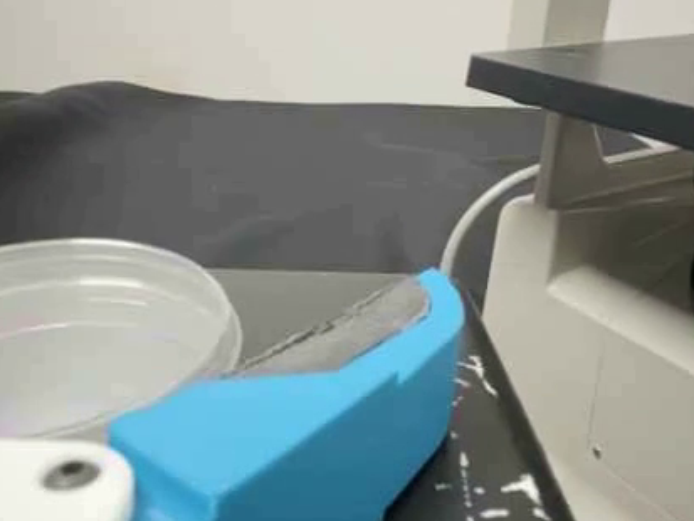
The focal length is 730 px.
In the real scene, the point at (x=79, y=227) and the point at (x=612, y=73) are separated by 18.2 inches, point to point.
The point at (x=278, y=37) and the point at (x=441, y=57) sit about 9.1 inches from each other.
The point at (x=79, y=227) has a depth from the camera of 23.1 inches.
The point at (x=612, y=73) is at a depth of 9.4 inches.
The distance between the lens and the point at (x=278, y=37) is 39.6 inches.
The z-distance from the camera to the point at (x=674, y=105) is 8.0 inches.
